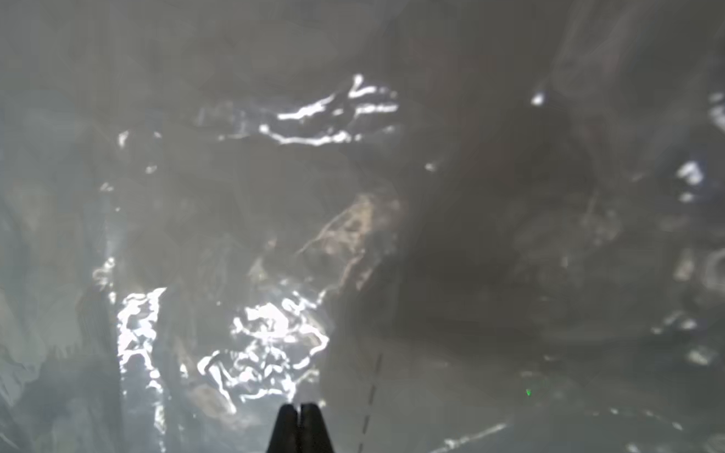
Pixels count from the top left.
Depth to the spot at 164,245, please.

111 mm.

The spot at 252,305 to the spot at 589,404, how far?

93 mm.

Am I right that the spot at 157,72 is closer to the camera than the spot at 252,305, or not?

Yes.

Where along the depth axis is the spot at 481,352, counting from the camera?

105 mm.

In three-dimensional space, how far apart are the spot at 157,72 and the spot at 140,200?

39 mm.

In this picture, how far from the camera is the spot at 318,259?

103 mm.

